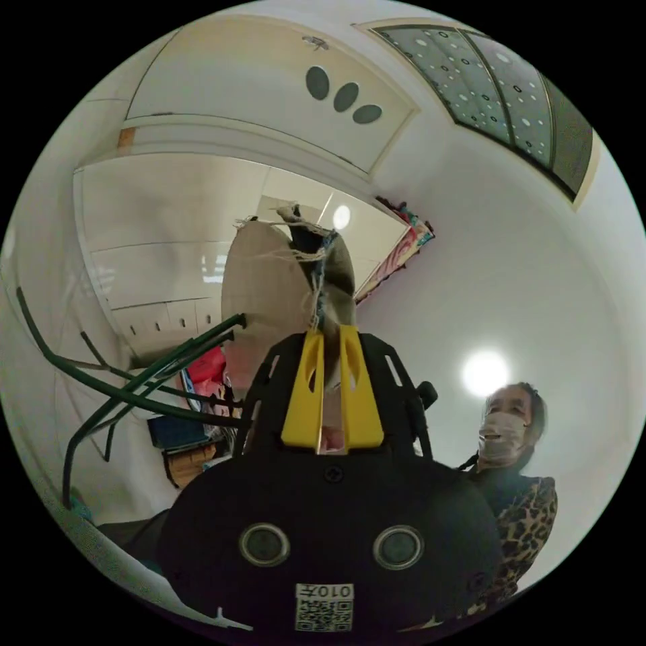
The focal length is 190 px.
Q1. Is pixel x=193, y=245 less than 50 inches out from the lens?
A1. Yes

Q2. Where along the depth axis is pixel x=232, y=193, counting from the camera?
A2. Approx. 28.3 inches

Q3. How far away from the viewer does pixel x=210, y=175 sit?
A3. Approx. 23.1 inches

